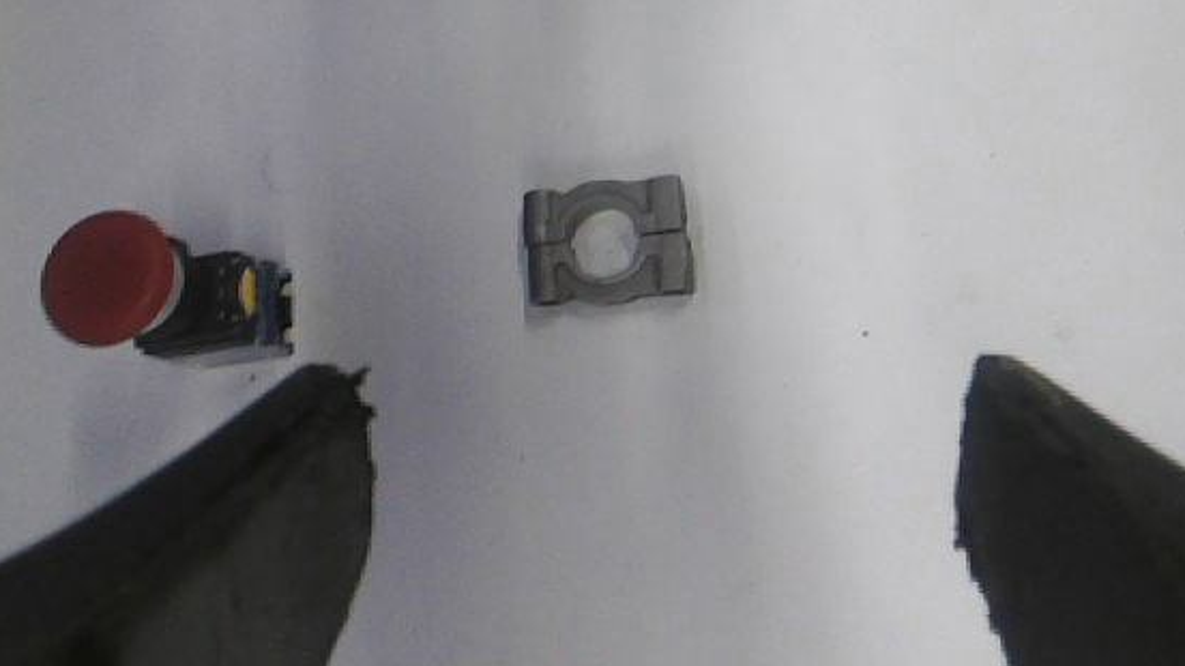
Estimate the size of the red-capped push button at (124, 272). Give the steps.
Actual size: about 3.5 cm
Endpoints: (44, 299), (174, 256)
Size in pixels = sqrt((174 - 44)^2 + (299 - 256)^2) = 137 px
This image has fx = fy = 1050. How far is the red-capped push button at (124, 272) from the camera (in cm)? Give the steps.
Distance from the camera = focal length * actual size / size in pixels = 1050 * 3.5 / 137 = 26.8 cm
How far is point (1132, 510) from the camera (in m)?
0.081
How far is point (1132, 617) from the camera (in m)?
0.080
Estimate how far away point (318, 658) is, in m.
0.100
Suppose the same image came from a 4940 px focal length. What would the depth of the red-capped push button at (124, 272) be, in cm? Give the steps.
Distance from the camera = focal length * actual size / size in pixels = 4940 * 3.5 / 137 = 126.2 cm
